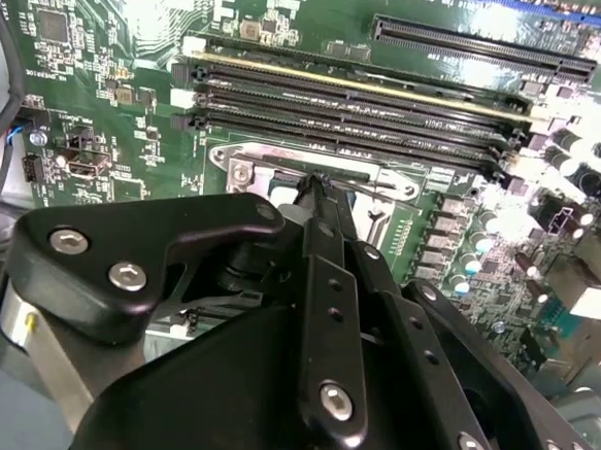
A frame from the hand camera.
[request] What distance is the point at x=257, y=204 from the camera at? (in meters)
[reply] 0.118 m.
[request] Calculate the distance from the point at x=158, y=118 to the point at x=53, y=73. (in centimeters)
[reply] 4.9 cm.
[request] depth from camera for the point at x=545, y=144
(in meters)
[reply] 0.191 m.
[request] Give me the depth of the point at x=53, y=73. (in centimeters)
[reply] 18.1 cm.
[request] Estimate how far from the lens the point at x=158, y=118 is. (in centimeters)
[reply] 19.0 cm.
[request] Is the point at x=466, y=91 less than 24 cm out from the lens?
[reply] Yes.
